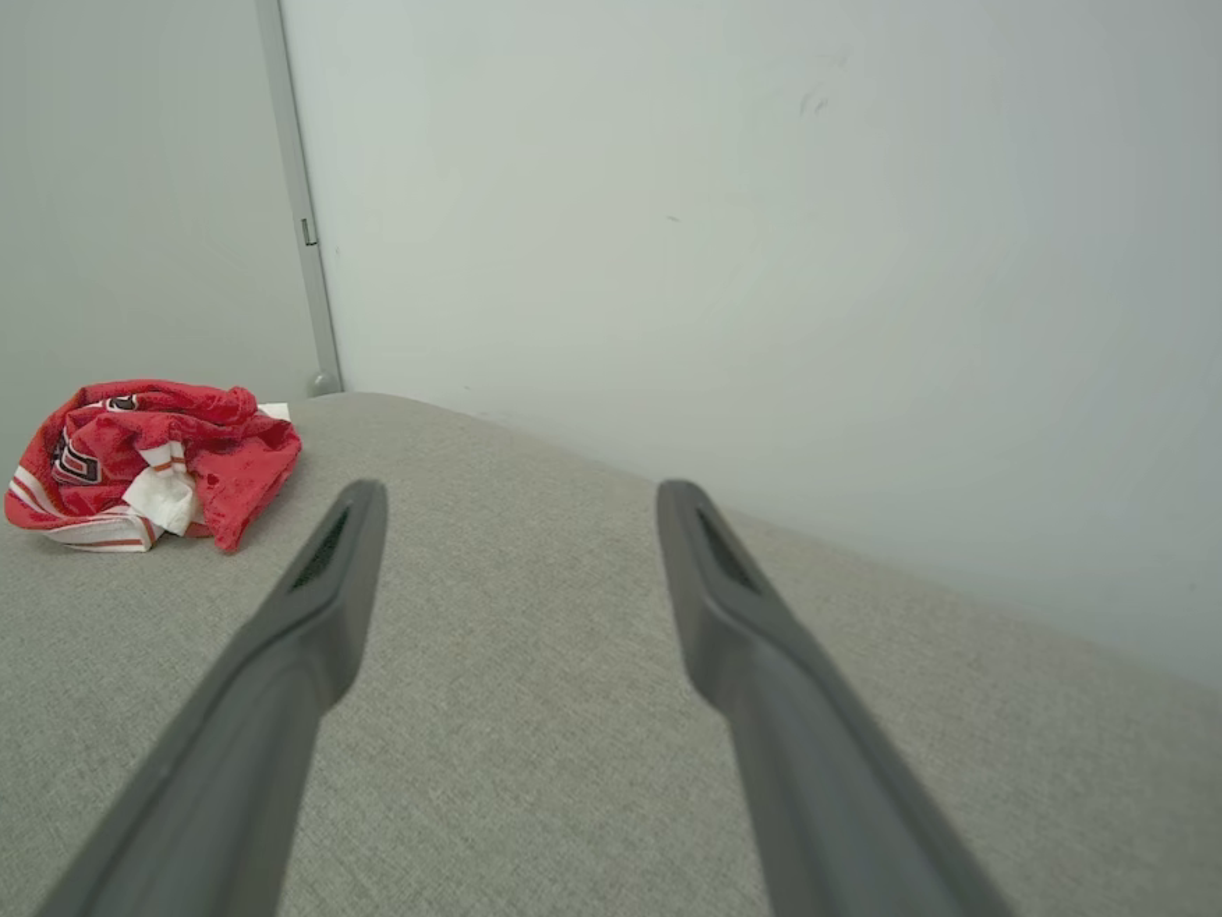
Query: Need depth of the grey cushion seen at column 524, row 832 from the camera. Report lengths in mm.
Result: 252 millimetres
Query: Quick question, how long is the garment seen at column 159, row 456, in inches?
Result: 7.0 inches
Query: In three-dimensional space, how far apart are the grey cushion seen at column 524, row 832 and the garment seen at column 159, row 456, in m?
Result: 0.302 metres
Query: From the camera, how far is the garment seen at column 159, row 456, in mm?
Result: 408 millimetres
